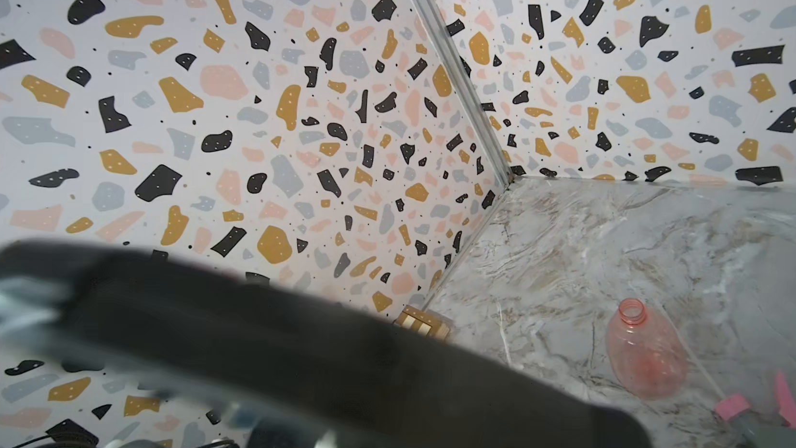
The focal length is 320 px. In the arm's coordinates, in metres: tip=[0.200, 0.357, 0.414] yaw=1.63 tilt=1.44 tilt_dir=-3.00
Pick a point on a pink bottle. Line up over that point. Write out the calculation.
Pink bottle: at (646, 352)
Spot straight below the gripper: (448, 410)
Offset right in the picture ≈ 0.081 m
Offset up in the picture ≈ 0.178 m
Picture right, in the arm's axes = (cos(yaw), sin(yaw)) = (cos(1.63), sin(1.63)) = (-0.059, 0.998)
Picture up, in the arm's axes = (-sin(yaw), cos(yaw)) = (-0.998, -0.059)
Move = offset right × picture right + offset up × picture up = 0.081 × (-0.059, 0.998) + 0.178 × (-0.998, -0.059) = (-0.182, 0.070) m
New position = tip + move = (0.200, 0.357) + (-0.182, 0.070) = (0.018, 0.427) m
Distance to move = √((-0.182)² + 0.070²) = 0.195 m
Lined up before moving (within 0.02 m)? 0.195 ≥ 0.02, so no
